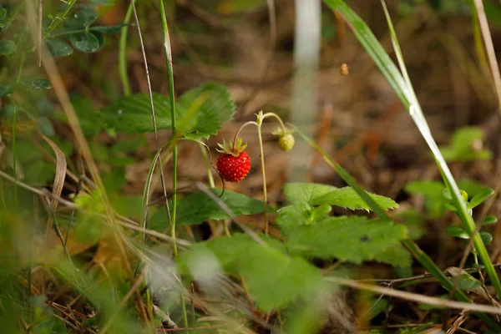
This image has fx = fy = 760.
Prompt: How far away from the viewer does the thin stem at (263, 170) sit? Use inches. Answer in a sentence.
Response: The distance between the lens and the thin stem at (263, 170) is 11.4 in.

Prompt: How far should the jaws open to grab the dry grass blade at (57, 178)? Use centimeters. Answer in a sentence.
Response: The real-world width of the dry grass blade at (57, 178) is close to 0.4 cm.

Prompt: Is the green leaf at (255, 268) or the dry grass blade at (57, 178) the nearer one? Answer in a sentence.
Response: In the comparison between the green leaf at (255, 268) and the dry grass blade at (57, 178), the closer to the camera is the green leaf.

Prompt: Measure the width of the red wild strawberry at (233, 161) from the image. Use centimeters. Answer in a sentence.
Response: The true width of the red wild strawberry at (233, 161) is 1.3 cm.

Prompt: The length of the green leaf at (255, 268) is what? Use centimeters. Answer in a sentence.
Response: Taking its longest dimension, the green leaf at (255, 268) measures about 4.6 cm.

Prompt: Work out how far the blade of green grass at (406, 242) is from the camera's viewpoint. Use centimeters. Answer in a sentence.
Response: In camera coordinates, the blade of green grass at (406, 242) has a depth of 26.7 cm.

